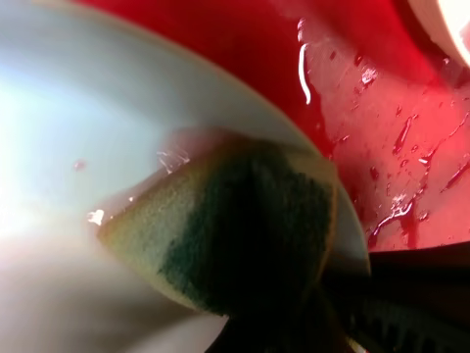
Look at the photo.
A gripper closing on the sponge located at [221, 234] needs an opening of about 5 cm.
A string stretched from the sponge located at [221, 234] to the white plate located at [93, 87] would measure 4 cm.
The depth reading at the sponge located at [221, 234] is 7 cm.
